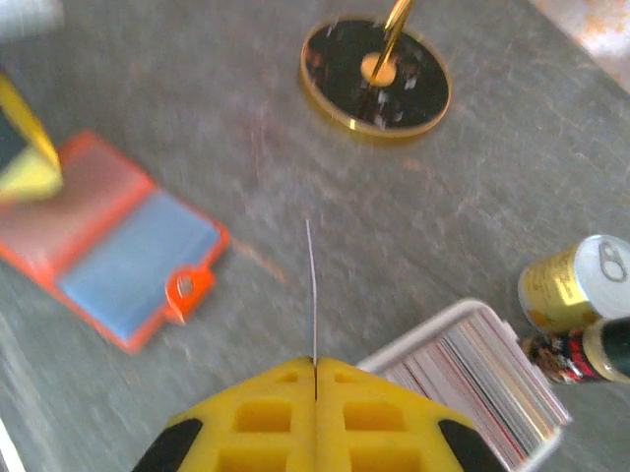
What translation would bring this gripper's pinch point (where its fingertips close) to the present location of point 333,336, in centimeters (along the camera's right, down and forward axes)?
(1.0, 4.2, 19.4)

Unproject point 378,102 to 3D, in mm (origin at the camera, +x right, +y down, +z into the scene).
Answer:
(56, -122, 361)

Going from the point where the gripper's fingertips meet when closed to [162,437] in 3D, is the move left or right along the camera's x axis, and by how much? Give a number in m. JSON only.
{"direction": "left", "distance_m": 0.025}

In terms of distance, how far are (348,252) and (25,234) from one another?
0.755 ft

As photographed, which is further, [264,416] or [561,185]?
[561,185]

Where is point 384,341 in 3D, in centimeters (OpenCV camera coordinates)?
(5.0, 8.3, 29.3)

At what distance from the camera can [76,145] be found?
0.954 ft

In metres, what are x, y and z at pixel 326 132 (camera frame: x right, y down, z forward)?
(0.007, -0.094, 0.360)

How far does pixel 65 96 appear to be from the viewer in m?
0.32

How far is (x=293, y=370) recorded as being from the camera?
8.3 centimetres

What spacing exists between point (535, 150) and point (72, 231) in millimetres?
435

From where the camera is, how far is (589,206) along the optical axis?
1.289 feet

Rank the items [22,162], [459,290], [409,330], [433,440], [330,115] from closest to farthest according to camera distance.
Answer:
[433,440]
[22,162]
[409,330]
[459,290]
[330,115]

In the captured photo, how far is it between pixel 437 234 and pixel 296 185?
5.18 inches

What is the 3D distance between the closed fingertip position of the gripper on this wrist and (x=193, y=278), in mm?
181

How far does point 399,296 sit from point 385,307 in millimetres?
15

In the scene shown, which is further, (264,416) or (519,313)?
(519,313)

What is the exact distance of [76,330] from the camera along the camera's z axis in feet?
0.83

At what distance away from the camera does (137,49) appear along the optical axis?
35.3 cm

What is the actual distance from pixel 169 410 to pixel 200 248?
109 mm

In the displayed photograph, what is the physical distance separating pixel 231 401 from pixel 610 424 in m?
0.36

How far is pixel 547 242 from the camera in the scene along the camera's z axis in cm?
36.4

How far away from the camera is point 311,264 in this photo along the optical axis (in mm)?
303

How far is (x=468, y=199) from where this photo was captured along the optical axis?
364mm

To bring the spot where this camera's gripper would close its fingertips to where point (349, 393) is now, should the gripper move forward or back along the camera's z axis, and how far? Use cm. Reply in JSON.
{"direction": "back", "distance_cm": 2.1}

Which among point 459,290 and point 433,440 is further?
point 459,290

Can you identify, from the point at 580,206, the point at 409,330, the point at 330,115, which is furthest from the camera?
the point at 580,206
